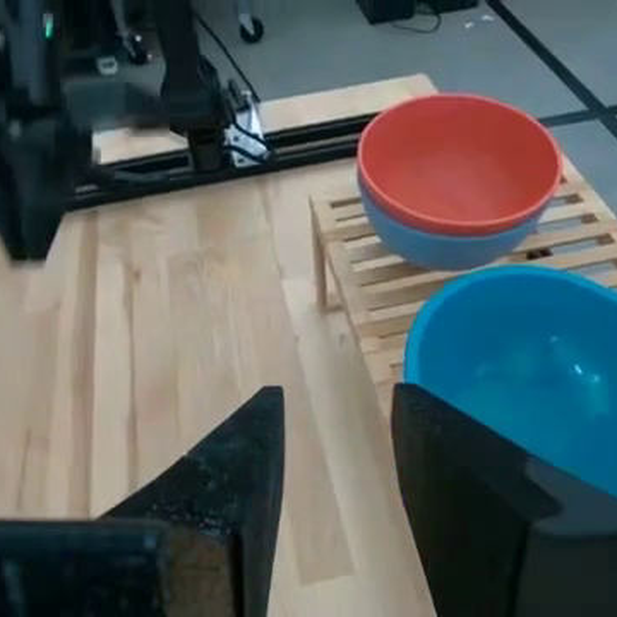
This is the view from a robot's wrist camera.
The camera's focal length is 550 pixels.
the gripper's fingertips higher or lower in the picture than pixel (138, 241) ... Lower
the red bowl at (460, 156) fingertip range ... 16.5 in
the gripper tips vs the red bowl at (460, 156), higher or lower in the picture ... Lower
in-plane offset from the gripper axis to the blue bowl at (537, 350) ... Right: 5.7 in, down: 3.3 in
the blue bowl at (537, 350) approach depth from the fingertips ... 8.3 in
